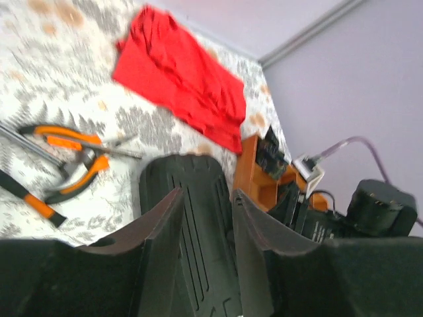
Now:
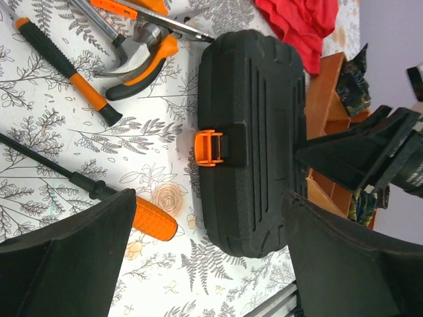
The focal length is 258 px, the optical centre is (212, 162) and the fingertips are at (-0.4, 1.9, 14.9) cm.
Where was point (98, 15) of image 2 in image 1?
[46, 152]
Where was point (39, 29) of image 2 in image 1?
[1, 170]
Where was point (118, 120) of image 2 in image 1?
[64, 222]
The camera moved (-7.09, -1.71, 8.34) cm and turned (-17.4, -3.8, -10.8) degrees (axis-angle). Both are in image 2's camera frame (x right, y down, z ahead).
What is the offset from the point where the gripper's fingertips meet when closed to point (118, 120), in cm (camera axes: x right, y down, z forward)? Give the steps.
Same point in image 1: (64, 222)
Lens distortion: small, but the parallax is too slight for a reliable depth
Depth: about 22.1 cm
Right of the camera = (x - centre x) * depth / focal length = (118 - 212) * 22.1 / 258 = -8.1 cm
Down from the camera = (y - centre y) * depth / focal length = (120 - 162) * 22.1 / 258 = -3.6 cm
Offset = (right, down, depth) - fingertips = (-8.1, -3.6, 22.1) - (-0.4, 1.9, 14.9) = (-7.7, -5.5, 7.2) cm
Between the fingers? no
